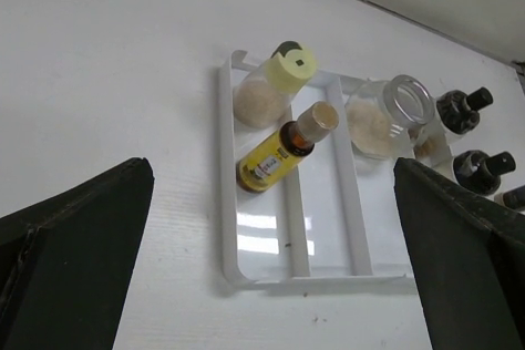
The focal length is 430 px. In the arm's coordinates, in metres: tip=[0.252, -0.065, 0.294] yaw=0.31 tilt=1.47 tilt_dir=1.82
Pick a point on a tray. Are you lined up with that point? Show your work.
Tray: at (226, 179)
Where the gripper would land if it went straight down: (119, 298)
Offset right in the image ~ 0.083 m
Offset up in the image ~ 0.121 m
Image right, in the arm's axes = (cos(yaw), sin(yaw)) = (cos(0.31), sin(0.31)) = (0.952, 0.305)
Image up, in the arm's axes = (-sin(yaw), cos(yaw)) = (-0.305, 0.952)
Move = offset right * image right + offset up * image up = 0.083 * (0.952, 0.305) + 0.121 * (-0.305, 0.952) = (0.042, 0.141) m
Goal = tip + move = (0.252, -0.065) + (0.042, 0.141) = (0.294, 0.076) m
Length of the move = sqrt(0.042**2 + 0.141**2) = 0.147 m
Lined up (within 0.02 m)? 0.147 >= 0.02, so no
